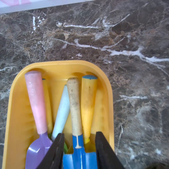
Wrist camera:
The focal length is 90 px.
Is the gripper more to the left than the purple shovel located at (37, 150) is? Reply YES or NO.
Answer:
NO.
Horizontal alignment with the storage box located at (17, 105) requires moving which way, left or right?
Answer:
Left.
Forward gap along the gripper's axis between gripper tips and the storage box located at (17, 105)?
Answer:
6.7 cm.
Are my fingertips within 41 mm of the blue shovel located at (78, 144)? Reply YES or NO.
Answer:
NO.
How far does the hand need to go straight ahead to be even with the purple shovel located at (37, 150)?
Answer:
4.2 cm.
